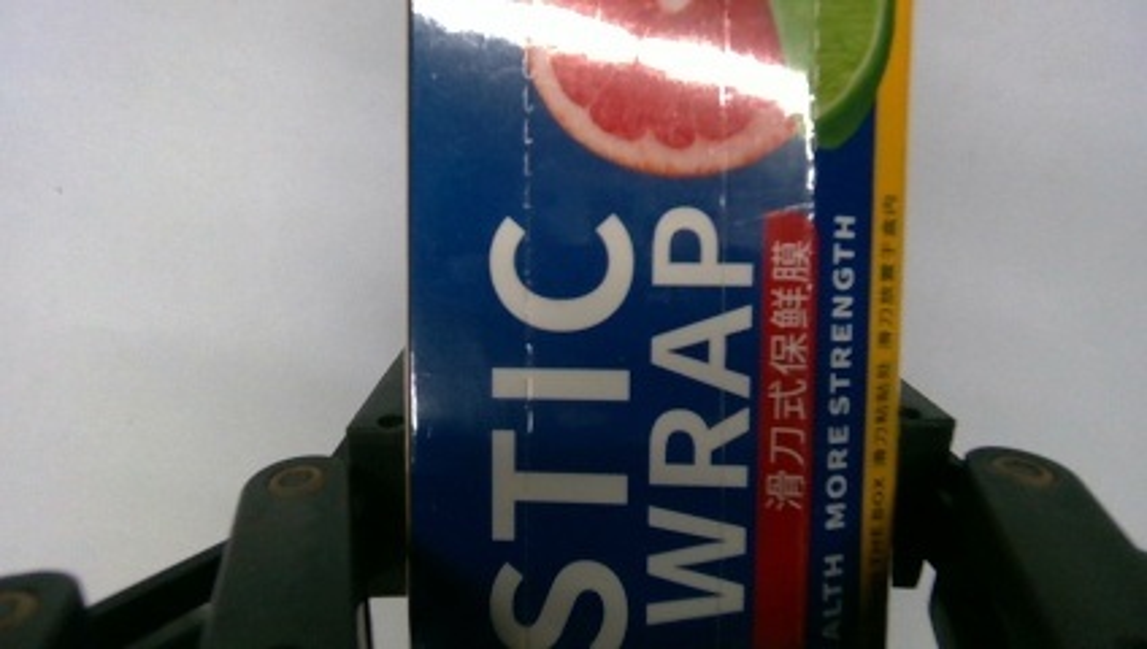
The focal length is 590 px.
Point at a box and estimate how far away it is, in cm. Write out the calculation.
Location: (658, 139)
Endpoints: (409, 324), (896, 324)
Size in the image = 896 - 409 = 487 px
Physical size ~ 4.6 cm
Depth = focal length * physical size / size in the image = 590 * 4.6 / 487 = 5.6 cm
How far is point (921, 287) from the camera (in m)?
0.124
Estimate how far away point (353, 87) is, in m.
0.113
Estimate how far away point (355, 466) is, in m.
0.070
